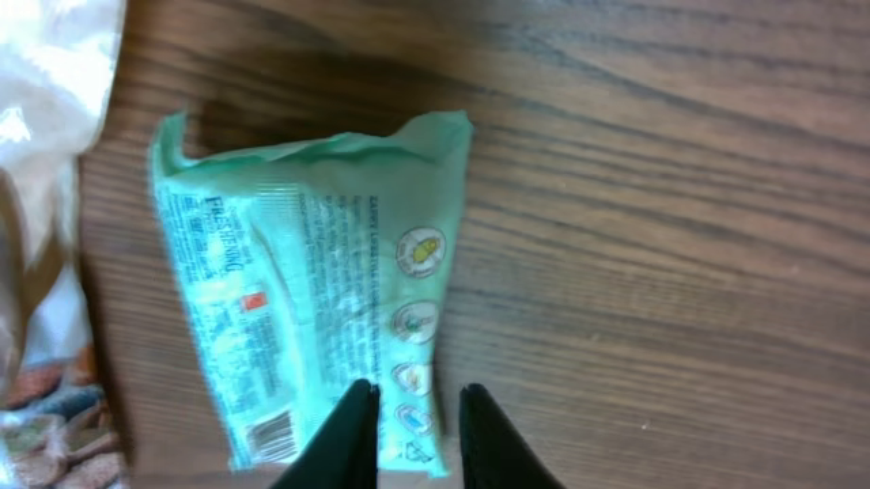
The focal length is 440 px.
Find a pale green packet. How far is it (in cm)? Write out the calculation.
Position in the image: (313, 223)
Edges: (179, 284), (444, 293)
Apparent span = sqrt((444 - 179)^2 + (293 - 284)^2) = 265 px
Real span ≈ 6.4 cm
Depth = focal length * real span / apparent span = 440 * 6.4 / 265 = 10.6 cm
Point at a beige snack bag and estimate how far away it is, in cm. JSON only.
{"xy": [59, 34], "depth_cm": 9.1}
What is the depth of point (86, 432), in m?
0.147
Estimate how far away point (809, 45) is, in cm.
10.7
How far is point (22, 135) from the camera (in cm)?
10.0
